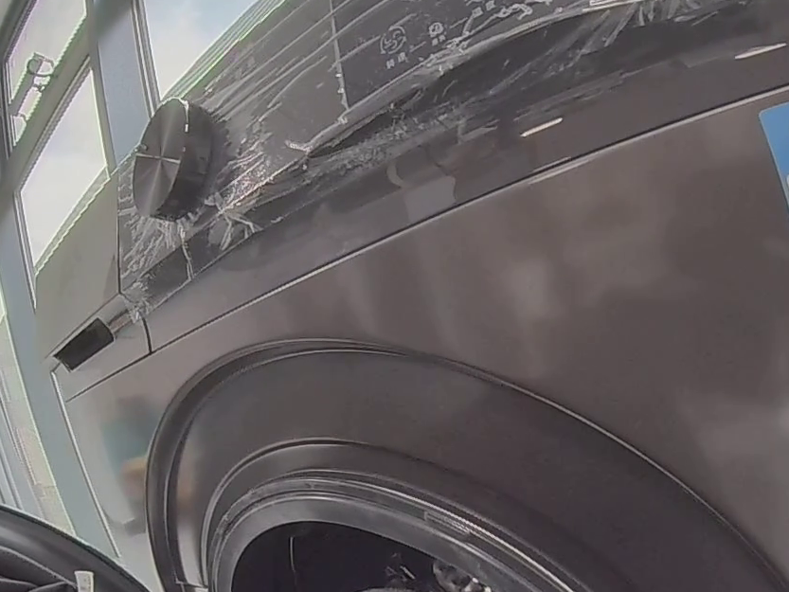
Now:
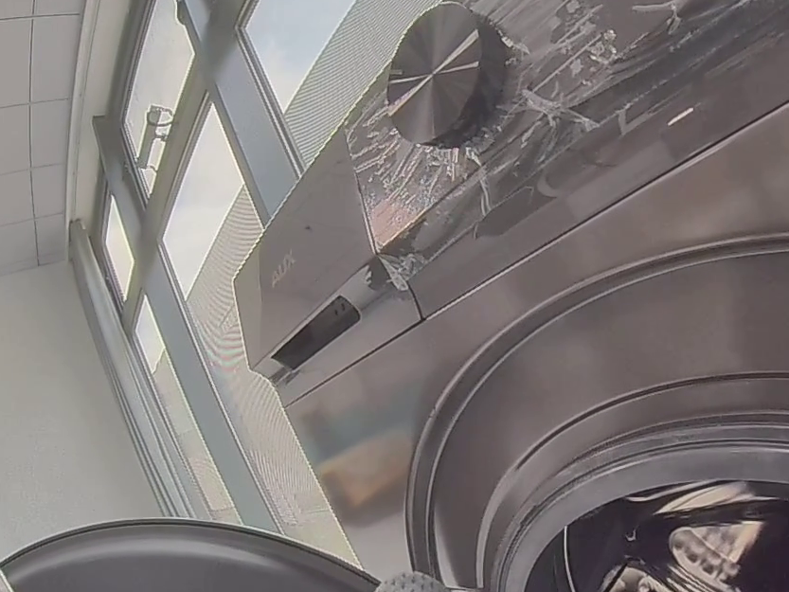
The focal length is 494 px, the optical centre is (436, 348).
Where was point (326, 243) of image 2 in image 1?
[94, 270]
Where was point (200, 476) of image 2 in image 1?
[26, 449]
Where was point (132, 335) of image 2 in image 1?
out of view
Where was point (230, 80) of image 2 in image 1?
[113, 47]
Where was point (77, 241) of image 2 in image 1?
out of view
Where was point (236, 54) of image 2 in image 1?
[126, 21]
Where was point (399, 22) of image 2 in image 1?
hidden
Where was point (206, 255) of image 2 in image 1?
[63, 220]
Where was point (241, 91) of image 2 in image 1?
[122, 61]
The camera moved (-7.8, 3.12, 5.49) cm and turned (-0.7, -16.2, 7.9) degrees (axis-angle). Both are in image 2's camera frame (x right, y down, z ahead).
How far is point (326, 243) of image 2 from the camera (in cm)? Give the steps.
In image 1: (94, 270)
Lens distortion: too large to triangulate
Depth by eye ≈ 27.8 cm
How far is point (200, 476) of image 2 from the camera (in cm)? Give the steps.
In image 1: (26, 449)
Lens distortion: too large to triangulate
Depth by eye ≈ 289.0 cm
